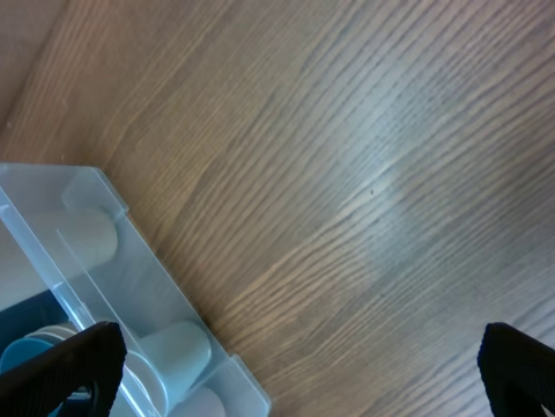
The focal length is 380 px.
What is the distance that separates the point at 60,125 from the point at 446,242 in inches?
17.71

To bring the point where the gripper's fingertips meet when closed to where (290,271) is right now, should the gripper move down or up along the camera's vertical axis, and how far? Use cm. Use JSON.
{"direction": "down", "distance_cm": 2.8}

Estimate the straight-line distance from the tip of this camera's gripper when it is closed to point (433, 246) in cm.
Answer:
25.2

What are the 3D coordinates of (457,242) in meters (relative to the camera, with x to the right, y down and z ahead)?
(0.149, 0.028, 0.304)

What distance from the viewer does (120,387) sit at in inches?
11.51

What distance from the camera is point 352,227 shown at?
33.8 cm

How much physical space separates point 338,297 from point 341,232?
0.209 feet

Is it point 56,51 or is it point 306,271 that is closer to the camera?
point 306,271

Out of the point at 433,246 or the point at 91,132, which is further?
the point at 91,132

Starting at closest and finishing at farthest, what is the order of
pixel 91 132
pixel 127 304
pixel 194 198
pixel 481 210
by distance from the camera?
pixel 481 210
pixel 127 304
pixel 194 198
pixel 91 132

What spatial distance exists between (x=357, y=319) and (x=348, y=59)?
234mm

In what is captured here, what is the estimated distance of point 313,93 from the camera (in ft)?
1.085

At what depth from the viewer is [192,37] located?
370mm

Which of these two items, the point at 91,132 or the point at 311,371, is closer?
the point at 311,371

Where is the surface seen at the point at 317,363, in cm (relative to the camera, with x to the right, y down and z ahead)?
(4.1, 15.6, 37.7)

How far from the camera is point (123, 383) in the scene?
0.294 m

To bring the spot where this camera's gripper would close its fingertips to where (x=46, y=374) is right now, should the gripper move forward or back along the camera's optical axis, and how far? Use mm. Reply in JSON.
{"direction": "back", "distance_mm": 24}

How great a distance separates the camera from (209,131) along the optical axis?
38.0 cm

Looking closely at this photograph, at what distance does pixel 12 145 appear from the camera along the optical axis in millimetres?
503

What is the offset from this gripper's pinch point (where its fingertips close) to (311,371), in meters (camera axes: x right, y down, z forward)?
(0.031, 0.131, 0.286)

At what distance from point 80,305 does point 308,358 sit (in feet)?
0.708

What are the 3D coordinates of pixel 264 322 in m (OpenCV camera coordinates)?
(-0.013, 0.119, 0.393)

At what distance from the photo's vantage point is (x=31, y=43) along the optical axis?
0.440 metres

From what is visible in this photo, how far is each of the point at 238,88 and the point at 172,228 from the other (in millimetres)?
168

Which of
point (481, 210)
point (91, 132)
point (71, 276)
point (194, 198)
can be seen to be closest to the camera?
point (481, 210)

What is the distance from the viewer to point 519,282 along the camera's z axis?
28.9cm

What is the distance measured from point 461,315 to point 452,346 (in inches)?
1.21
